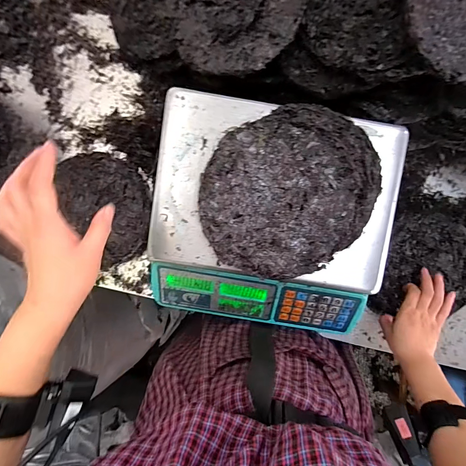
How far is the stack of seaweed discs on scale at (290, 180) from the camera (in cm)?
39.4
